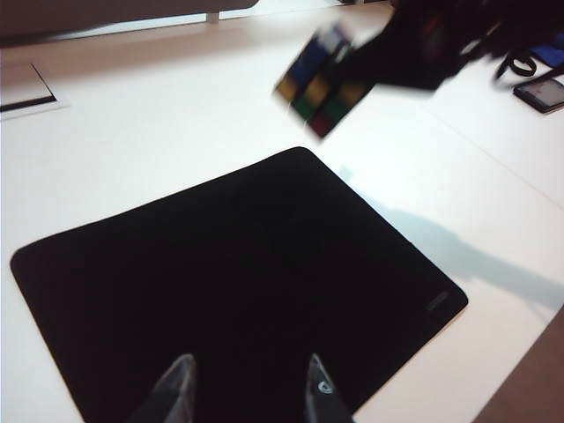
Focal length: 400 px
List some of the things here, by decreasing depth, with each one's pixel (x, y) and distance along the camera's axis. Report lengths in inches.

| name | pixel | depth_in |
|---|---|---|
| black smartphone | [546, 95] | 32.2 |
| black mouse pad | [259, 269] | 16.0 |

